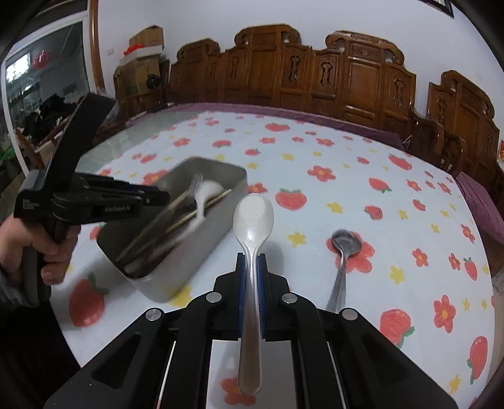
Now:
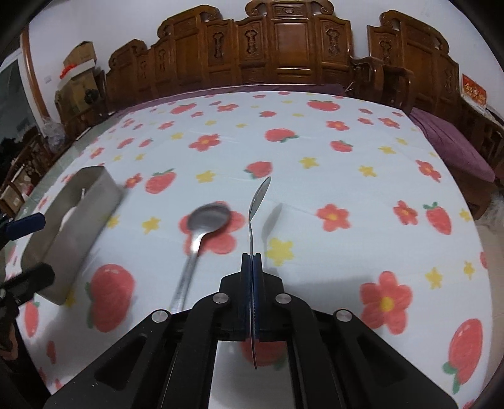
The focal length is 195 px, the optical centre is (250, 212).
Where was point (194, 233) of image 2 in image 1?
[342, 254]
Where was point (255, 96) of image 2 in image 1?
[344, 137]
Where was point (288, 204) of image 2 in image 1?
[396, 244]
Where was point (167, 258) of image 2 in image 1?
[322, 271]
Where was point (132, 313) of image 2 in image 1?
hidden
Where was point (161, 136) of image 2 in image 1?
[267, 150]
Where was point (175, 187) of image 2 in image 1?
[310, 210]
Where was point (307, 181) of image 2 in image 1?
[404, 229]
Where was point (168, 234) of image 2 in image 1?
[317, 250]
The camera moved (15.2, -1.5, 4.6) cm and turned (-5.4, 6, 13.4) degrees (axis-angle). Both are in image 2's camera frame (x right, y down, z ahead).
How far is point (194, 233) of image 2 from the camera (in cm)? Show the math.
Same point in image 1: (342, 254)
Lens distortion: too large to triangulate
Depth by eye: about 18.4 cm
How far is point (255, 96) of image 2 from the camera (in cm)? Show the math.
Same point in image 1: (344, 137)
Lens distortion: too large to triangulate
Depth by eye: about 45.8 cm
